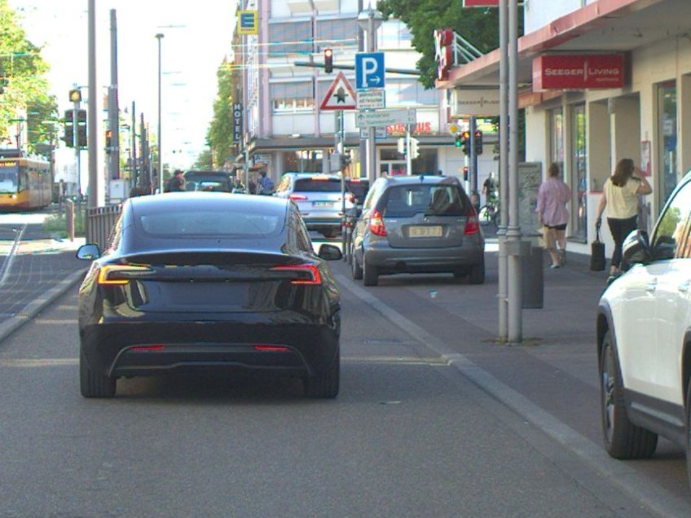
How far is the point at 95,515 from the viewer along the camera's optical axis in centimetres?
1259

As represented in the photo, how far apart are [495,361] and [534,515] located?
10471 mm

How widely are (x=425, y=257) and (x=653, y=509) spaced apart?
88.7ft

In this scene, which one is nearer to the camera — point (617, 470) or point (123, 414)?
point (617, 470)

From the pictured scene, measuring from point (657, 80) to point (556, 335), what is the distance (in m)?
16.4

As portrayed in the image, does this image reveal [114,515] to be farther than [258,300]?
No

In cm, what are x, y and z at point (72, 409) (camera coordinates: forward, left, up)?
(1853, 181, -99)

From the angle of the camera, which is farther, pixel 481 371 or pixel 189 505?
pixel 481 371

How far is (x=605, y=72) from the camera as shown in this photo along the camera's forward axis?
41.5m

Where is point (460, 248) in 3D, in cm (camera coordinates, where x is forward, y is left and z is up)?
(4005, -165, 15)

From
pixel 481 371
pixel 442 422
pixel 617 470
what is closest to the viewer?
pixel 617 470

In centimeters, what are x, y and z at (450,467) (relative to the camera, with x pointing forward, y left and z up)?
(1490, -56, -110)

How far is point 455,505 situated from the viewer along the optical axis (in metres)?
13.2

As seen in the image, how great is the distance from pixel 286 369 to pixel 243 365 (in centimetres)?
29

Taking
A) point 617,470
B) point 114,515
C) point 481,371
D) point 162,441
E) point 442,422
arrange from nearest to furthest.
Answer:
point 114,515 < point 617,470 < point 162,441 < point 442,422 < point 481,371

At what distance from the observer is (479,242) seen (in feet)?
131

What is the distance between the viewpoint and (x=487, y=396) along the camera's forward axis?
19.9 metres

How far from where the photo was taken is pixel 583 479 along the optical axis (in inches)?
569

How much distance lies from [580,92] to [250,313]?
3276cm

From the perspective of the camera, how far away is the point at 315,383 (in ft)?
61.6

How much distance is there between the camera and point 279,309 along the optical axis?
731 inches

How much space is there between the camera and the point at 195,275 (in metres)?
18.6

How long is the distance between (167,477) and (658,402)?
2.58 metres
